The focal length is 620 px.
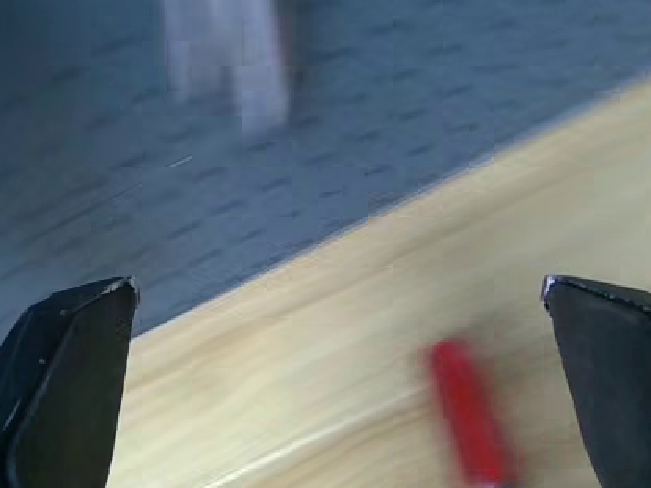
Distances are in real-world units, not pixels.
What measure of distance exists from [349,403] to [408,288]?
0.061 m

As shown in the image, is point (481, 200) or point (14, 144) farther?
point (481, 200)

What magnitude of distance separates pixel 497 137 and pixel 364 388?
14.0 cm

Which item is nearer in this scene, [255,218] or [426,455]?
[426,455]

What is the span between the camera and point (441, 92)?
0.277 m

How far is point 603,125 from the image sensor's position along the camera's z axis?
0.318 m

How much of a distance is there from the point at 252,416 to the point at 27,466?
235 mm

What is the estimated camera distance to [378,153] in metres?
0.293

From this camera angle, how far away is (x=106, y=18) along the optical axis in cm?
20.2

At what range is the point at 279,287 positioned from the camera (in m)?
0.325

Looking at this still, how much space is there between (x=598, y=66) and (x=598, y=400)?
0.250 meters

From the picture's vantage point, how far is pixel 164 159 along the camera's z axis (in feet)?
0.831

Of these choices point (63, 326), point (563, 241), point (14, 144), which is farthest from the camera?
point (563, 241)

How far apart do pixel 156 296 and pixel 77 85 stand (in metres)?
0.133

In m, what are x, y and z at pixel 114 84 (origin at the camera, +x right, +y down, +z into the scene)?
(-0.076, -0.057, 0.220)

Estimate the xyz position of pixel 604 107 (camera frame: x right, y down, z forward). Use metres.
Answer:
(0.141, -0.069, 0.323)

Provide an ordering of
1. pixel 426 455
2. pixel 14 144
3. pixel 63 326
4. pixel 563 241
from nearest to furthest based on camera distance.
pixel 63 326
pixel 14 144
pixel 426 455
pixel 563 241

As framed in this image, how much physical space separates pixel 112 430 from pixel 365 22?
192 millimetres

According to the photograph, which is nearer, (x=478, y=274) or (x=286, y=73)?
(x=286, y=73)

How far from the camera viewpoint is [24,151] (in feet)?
0.751

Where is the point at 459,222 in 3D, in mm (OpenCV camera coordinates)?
(65, -10, 311)

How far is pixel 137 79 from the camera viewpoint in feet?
0.728

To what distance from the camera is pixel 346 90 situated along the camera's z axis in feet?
0.847
